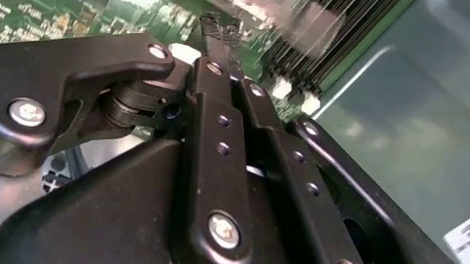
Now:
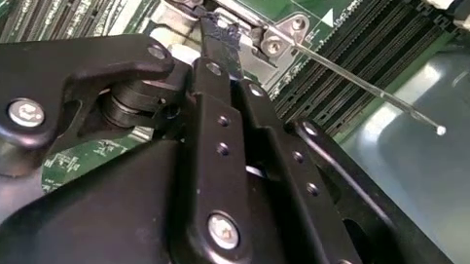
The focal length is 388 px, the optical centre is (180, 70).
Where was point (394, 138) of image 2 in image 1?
out of view
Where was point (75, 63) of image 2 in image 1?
on the gripper
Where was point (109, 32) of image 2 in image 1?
out of view
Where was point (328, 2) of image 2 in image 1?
out of view
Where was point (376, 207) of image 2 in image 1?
on the gripper
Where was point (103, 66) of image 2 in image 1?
on the gripper
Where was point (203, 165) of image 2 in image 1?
on the gripper
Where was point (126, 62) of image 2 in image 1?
on the gripper
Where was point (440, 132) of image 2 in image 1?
out of view
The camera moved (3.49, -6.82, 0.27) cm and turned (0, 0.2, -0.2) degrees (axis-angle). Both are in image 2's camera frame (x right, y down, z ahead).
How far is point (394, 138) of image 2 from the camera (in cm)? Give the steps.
Match in image 1: out of view, so can't triangulate
Depth ≈ 17.6 cm
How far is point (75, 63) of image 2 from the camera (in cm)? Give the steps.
Match in image 1: it moves with the camera, so can't triangulate
Depth ≈ 9.0 cm
